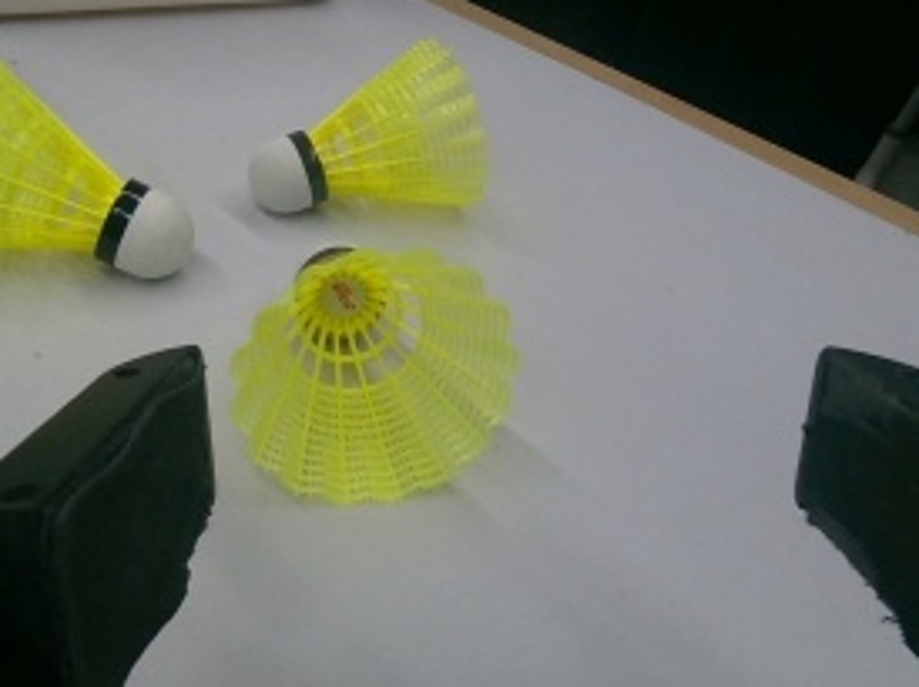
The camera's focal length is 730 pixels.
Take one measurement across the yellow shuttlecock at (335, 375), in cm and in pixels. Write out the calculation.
Actual size ≈ 6.5 cm
Edge pixels: (233, 375), (511, 375)
Size in pixels = 511 - 233 = 278 px
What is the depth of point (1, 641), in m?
0.062
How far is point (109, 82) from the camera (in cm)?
32.4
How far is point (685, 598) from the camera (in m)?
0.175
